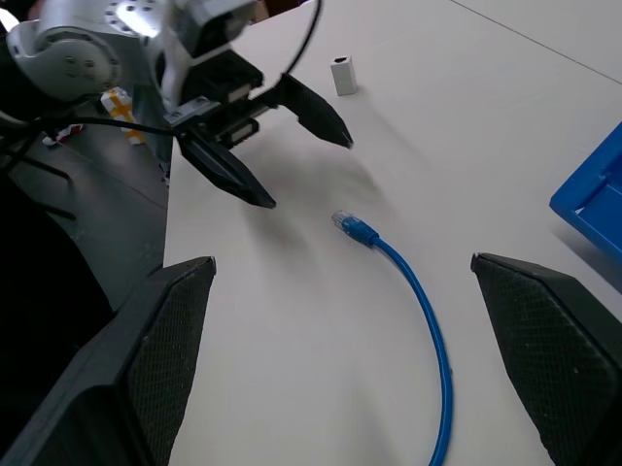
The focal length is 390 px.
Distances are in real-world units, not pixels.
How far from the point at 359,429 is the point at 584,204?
160 mm

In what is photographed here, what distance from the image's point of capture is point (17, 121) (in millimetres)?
289

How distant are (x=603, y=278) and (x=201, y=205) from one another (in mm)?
291

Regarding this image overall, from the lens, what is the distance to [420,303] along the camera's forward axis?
8.56 inches

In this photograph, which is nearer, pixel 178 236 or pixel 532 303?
pixel 532 303

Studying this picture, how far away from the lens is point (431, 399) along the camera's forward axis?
0.189 m

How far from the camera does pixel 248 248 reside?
29.0 cm

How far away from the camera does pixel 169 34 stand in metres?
0.226

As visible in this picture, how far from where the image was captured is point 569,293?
7.1 centimetres

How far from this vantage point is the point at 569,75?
312 millimetres

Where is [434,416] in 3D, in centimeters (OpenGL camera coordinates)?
(6.2, -8.9, -18.4)

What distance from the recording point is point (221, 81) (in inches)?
9.66

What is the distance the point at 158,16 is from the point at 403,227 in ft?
0.744

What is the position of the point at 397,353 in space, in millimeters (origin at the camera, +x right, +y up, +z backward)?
(50, -66, -207)

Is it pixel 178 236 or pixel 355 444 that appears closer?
pixel 355 444

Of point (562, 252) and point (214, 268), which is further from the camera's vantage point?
point (562, 252)

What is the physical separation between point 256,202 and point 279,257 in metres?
0.054

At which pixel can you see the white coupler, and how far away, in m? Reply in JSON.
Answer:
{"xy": [342, 74], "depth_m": 0.364}
